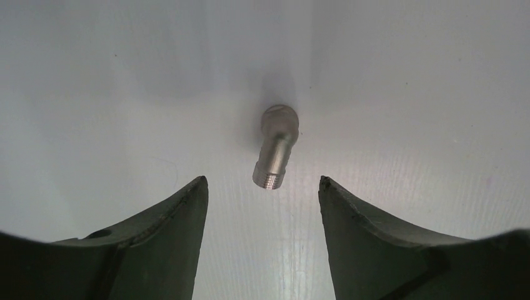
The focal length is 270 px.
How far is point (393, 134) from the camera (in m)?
0.18
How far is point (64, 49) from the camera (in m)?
0.17
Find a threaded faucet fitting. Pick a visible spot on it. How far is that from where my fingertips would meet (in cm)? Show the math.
Where the fingertips would meet: at (263, 183), depth ≈ 14.9 cm
Threaded faucet fitting: at (275, 147), depth ≈ 16.5 cm
Ahead = object depth − fingertip depth = 16.5 − 14.9 = 1.6 cm
Right of the fingertips ≈ 0.7 cm
Down from the fingertips ≈ -2.0 cm
Straight-line distance = √(ahead² + right² + down²) = √(1.6² + 0.7² + (-2.0)²) = 2.7 cm
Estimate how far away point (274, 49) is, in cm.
16.7
